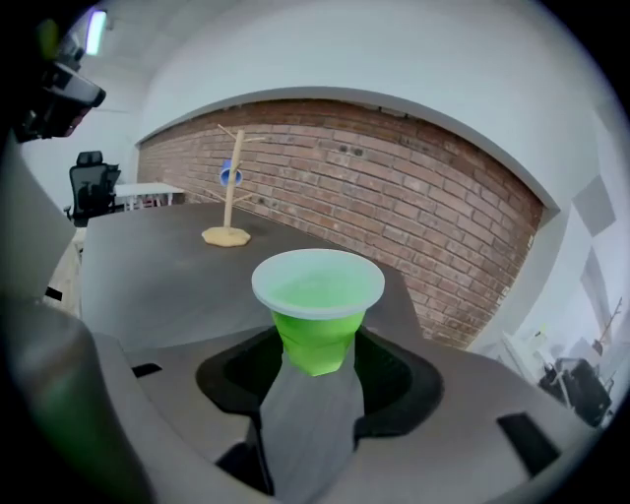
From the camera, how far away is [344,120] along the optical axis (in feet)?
1.865

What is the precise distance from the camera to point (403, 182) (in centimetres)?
57.5

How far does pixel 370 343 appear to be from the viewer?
72 mm

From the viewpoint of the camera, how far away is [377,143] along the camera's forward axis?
559 mm

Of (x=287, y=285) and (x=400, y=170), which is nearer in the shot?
(x=287, y=285)

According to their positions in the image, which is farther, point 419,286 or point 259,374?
point 419,286

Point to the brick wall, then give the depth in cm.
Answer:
(394, 207), 61.9 cm

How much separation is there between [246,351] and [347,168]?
2.472ft

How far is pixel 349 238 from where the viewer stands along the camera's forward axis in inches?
28.62

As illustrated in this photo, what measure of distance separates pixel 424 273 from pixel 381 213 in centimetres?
36.8

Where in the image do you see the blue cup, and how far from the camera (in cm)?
(224, 174), 40.4 cm

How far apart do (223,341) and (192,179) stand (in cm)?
153.3

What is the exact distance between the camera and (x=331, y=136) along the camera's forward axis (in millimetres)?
612

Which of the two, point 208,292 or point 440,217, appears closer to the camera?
point 208,292

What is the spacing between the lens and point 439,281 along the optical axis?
62.4cm

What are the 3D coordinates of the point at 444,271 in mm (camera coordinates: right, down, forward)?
(621, 80, 605)

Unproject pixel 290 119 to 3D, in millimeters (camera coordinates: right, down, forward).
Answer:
(-152, -740, 639)

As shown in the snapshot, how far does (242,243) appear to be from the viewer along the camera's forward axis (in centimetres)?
45.8

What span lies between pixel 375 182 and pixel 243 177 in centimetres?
79.0

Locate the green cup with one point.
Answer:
[318,309]
